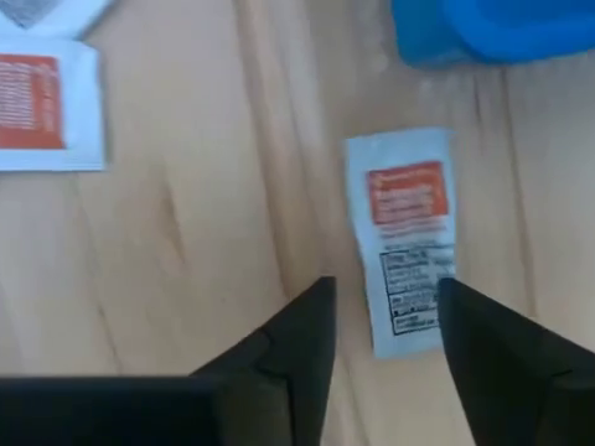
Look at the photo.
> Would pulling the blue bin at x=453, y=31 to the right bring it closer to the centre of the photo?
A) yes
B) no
B)
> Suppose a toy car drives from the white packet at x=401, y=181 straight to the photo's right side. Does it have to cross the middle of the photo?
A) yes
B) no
B)
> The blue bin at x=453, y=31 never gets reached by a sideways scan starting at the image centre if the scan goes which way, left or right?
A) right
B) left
B)
